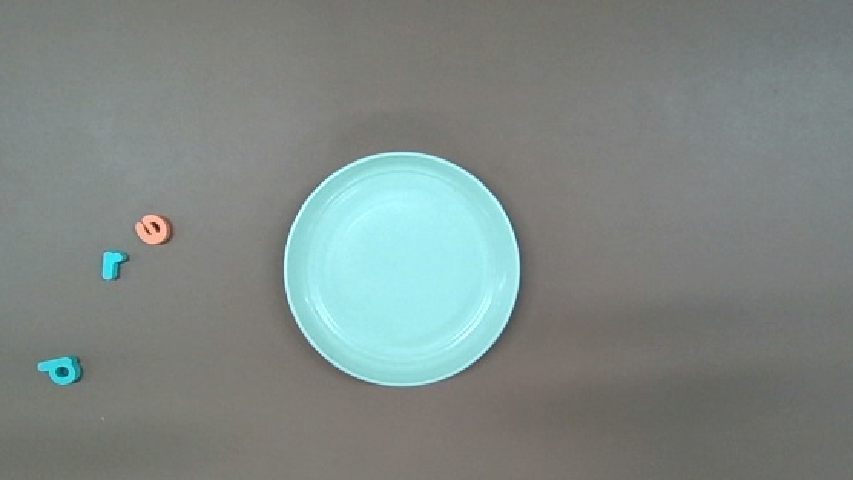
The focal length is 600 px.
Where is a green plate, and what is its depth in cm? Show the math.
Pixel: (401, 267)
Edges: (318, 185), (485, 352)
Apparent size = √((485 - 318)² + (352 - 185)²) = 236 px
Actual size ≈ 20.0 cm
Distance = focal length × actual size / apparent size = 600 × 20.0 / 236 = 50.8 cm
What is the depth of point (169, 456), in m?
0.553
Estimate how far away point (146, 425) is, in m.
0.548
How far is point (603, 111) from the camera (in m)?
0.505
